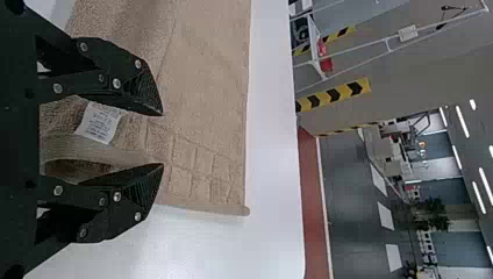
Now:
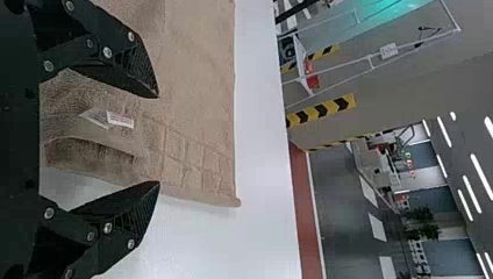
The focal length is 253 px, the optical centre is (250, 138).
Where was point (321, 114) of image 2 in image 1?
[333, 99]
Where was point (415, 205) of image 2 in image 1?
[426, 195]
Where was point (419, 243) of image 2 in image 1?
[427, 234]
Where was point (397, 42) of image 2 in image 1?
[417, 24]
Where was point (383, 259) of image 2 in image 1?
[389, 248]
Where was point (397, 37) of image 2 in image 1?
[417, 19]
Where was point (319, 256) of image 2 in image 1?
[325, 242]
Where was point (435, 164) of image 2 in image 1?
[450, 155]
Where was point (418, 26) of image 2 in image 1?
[441, 5]
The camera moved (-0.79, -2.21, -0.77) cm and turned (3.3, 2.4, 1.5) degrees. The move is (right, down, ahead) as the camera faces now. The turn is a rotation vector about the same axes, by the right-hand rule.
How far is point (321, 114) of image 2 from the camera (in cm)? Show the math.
In image 1: (333, 99)
Lens distortion: small
Without the rotation = (333, 99) rotated by (-3.3, -2.4, -1.5) degrees = (320, 112)
Shift in y = 112 − 114 = -2 px, too small to triangulate
Estimated depth ≈ 233.8 cm
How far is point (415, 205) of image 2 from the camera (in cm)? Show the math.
In image 1: (426, 195)
Lens distortion: small
Without the rotation = (426, 195) rotated by (-3.3, -2.4, -1.5) degrees = (415, 204)
Shift in y = 204 − 205 = -1 px, too small to triangulate
Estimated depth ≈ 1286.0 cm
